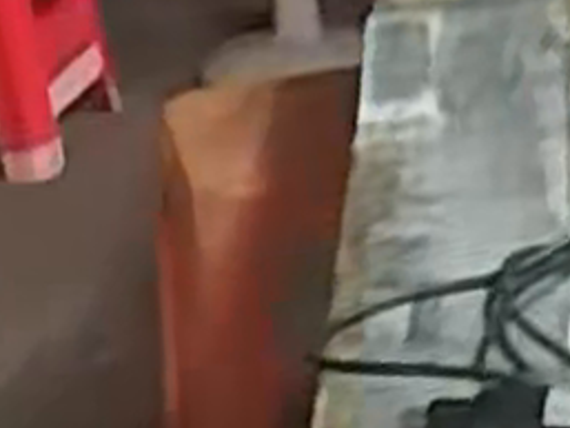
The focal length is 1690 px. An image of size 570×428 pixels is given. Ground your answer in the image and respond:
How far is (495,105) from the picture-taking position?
3.189ft

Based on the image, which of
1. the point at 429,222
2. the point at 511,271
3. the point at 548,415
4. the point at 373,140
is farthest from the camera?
the point at 373,140

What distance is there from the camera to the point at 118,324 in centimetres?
208.9

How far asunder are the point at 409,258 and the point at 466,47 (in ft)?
1.095

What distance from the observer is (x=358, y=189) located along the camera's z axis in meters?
0.869

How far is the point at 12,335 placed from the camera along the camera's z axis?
213.5 centimetres

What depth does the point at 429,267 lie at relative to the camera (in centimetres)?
79.6

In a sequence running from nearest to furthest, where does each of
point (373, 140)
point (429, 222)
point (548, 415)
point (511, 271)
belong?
1. point (548, 415)
2. point (511, 271)
3. point (429, 222)
4. point (373, 140)

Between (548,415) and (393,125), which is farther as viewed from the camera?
(393,125)

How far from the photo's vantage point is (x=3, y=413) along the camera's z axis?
6.602 ft

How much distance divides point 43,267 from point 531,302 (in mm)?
1705

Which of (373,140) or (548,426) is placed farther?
(373,140)

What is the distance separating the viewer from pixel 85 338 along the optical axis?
6.879 ft

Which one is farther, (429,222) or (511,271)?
(429,222)

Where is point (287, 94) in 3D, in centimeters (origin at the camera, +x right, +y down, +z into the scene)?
(0.2, -10.7, 151.3)

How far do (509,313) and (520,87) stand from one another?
30.9 cm

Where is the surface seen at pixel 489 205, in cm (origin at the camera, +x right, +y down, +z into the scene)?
(10.4, -0.4, 85.8)

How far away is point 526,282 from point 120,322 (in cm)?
139.2

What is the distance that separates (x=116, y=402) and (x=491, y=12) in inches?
35.89

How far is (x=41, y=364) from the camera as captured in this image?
2.065 metres

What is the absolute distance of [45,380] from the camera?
2026 mm

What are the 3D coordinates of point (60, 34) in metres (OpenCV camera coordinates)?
(-0.345, -0.278, 2.652)

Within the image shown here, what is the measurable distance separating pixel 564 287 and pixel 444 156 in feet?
0.605
